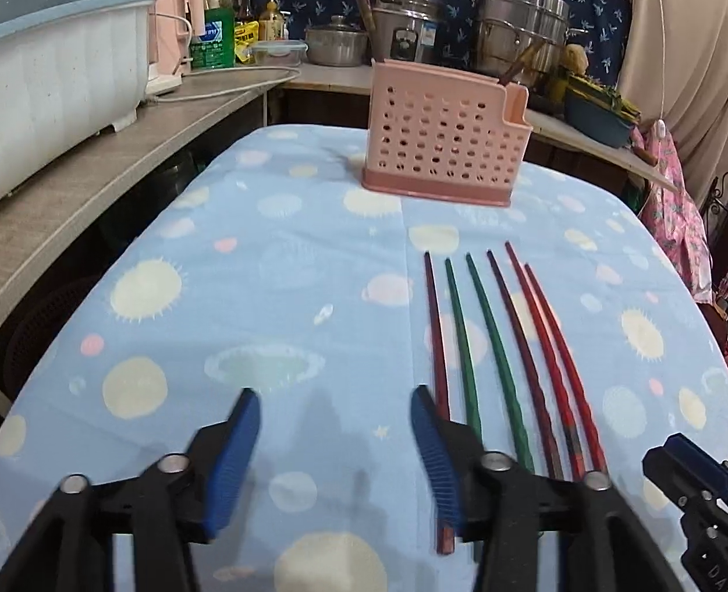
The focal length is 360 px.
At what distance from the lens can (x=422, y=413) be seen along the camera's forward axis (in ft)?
0.345

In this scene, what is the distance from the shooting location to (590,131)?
753 mm

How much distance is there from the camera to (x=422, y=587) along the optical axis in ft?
0.432

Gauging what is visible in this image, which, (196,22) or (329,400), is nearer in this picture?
(329,400)

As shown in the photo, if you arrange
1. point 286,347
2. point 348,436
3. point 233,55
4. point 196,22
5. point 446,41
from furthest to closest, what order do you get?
point 446,41 → point 233,55 → point 196,22 → point 286,347 → point 348,436

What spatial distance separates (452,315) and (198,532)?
0.774 feet

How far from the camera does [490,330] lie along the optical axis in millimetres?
257

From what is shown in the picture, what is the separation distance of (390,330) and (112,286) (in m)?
0.229

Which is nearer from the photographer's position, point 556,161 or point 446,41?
point 556,161

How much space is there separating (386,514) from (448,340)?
12.8cm

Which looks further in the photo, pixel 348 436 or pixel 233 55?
pixel 233 55

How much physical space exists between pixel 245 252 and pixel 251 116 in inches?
20.71

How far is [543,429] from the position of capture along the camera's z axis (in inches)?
7.87

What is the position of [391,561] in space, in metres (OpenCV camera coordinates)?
(0.017, 0.131, 0.142)

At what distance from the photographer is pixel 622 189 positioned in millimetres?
829

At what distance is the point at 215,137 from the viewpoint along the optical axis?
613mm

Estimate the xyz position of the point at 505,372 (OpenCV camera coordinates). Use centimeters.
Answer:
(9.8, 5.1, 22.8)

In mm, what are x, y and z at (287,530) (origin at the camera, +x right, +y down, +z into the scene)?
(-36, 117, 148)

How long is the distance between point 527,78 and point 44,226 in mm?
1072

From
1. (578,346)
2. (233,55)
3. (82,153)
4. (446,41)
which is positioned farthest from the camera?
(446,41)

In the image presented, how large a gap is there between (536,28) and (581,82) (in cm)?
18.5

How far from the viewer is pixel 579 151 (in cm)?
77.2

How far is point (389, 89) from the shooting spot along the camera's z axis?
320 mm
